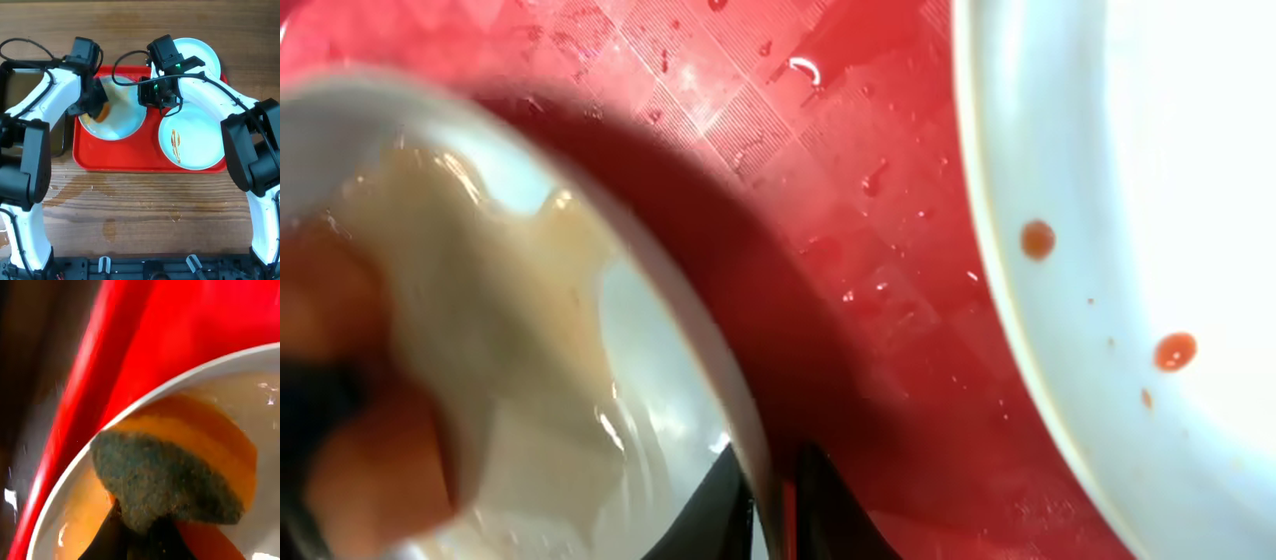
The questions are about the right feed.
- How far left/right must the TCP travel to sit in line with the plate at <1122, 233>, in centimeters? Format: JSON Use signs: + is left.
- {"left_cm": -4.6}
